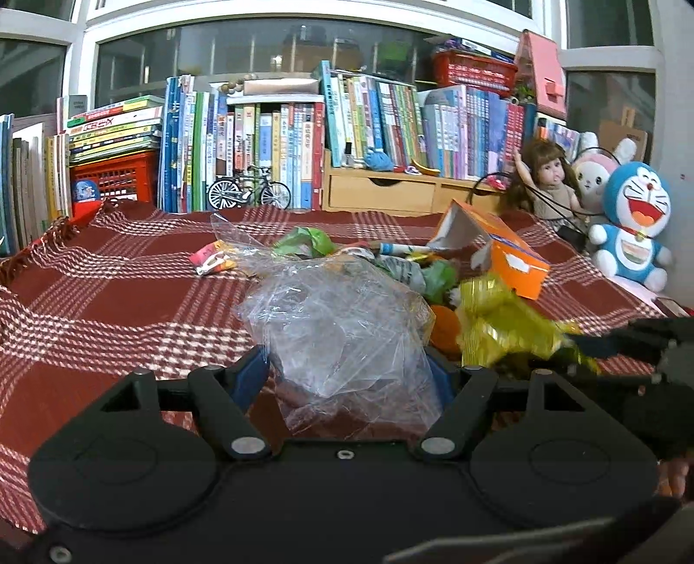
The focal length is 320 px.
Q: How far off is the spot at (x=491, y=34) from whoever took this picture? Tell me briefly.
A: Close to 27.1 in.
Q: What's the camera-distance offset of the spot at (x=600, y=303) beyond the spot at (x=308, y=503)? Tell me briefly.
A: Something like 12.2 in.
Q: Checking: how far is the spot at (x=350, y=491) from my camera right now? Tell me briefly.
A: Looks like 1.9 in.
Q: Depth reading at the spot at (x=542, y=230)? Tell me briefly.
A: The spot at (x=542, y=230) sits about 23.4 in away.
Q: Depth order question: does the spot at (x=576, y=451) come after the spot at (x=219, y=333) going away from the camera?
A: no
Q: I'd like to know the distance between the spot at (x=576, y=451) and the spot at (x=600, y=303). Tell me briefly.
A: The distance is about 17.3 in.
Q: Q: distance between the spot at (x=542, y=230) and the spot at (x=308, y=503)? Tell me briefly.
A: Straight line: 27.9 in.
